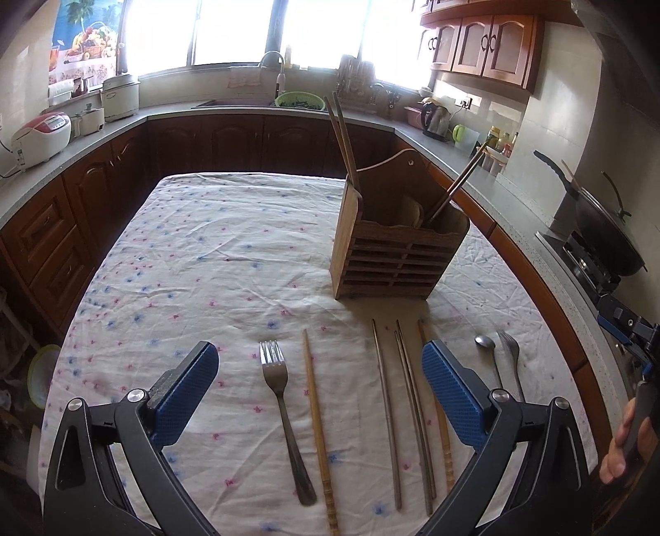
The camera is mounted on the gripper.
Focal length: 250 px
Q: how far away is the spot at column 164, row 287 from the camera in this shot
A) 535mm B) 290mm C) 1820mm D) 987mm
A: B
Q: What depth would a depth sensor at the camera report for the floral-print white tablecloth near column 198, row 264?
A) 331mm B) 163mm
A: A
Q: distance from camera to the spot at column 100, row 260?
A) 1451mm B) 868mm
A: B
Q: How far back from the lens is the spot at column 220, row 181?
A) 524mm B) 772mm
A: A
